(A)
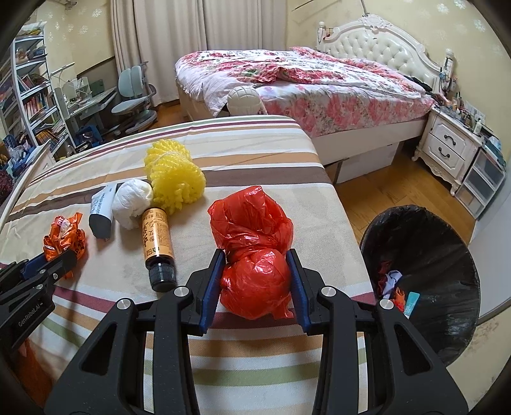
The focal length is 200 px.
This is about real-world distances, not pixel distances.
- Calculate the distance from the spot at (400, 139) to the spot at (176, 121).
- Straight line: 2.174 meters.
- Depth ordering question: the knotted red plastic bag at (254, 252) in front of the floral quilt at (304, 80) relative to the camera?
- yes
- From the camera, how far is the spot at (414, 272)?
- 0.277 meters or so.
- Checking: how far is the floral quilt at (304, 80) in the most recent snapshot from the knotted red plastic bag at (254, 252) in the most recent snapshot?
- Around 0.699 meters.
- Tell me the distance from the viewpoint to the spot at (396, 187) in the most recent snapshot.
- Approximately 1.103 meters.
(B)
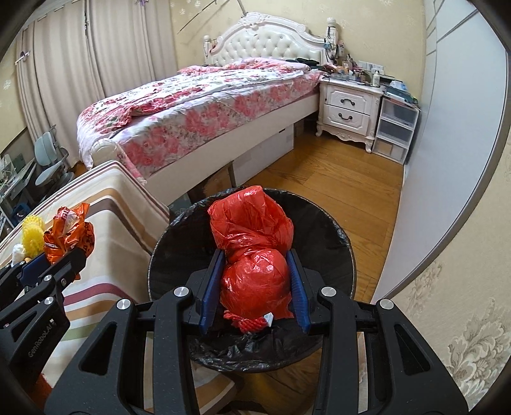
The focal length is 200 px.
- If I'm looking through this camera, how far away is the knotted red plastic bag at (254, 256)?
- Roughly 0.104 meters from the viewpoint.
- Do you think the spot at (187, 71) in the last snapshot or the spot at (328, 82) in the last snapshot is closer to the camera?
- The closer one is the spot at (328, 82) in the last snapshot.
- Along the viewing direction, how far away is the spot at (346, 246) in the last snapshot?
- I'd say 0.233 meters.
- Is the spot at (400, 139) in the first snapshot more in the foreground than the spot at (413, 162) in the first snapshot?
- yes
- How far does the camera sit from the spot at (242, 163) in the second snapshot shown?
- Approximately 1.150 meters.
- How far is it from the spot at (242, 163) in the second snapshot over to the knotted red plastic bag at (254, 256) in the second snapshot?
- Estimated: 1.086 meters.
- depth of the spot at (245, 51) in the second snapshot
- 1.834 meters, roughly.
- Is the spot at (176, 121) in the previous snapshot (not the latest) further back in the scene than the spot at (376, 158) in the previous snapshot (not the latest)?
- yes
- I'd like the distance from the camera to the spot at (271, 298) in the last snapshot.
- It's about 0.092 meters away.
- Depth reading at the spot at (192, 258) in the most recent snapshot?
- Somewhere near 0.308 meters.
